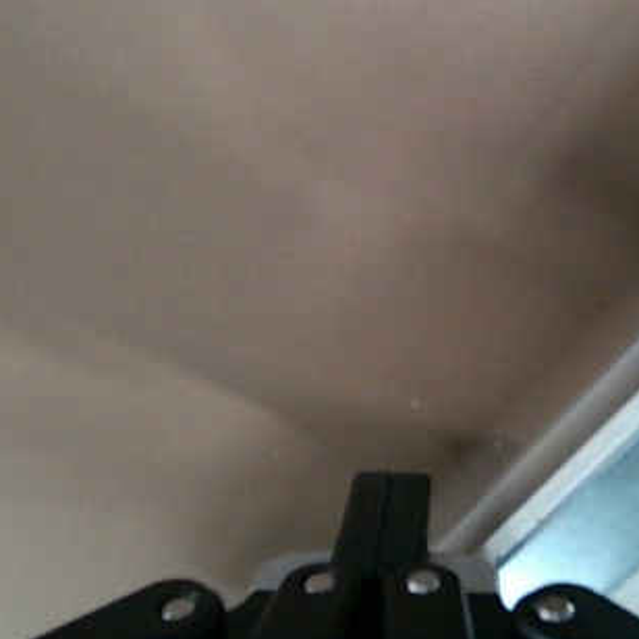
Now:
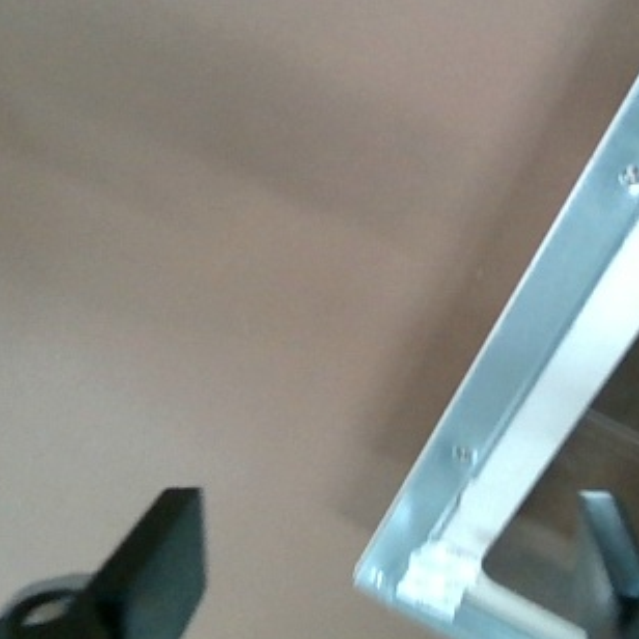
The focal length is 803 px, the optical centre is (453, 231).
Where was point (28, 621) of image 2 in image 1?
on the gripper
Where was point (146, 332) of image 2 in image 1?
out of view
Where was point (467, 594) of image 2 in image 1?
out of view
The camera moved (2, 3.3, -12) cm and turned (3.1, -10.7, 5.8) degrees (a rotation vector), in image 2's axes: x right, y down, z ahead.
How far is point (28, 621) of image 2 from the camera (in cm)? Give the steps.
Same point in image 1: it moves with the camera, so can't triangulate
Depth ≈ 9.8 cm
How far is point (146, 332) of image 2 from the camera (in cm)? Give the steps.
Same point in image 1: out of view, so can't triangulate
Depth ≈ 33.9 cm
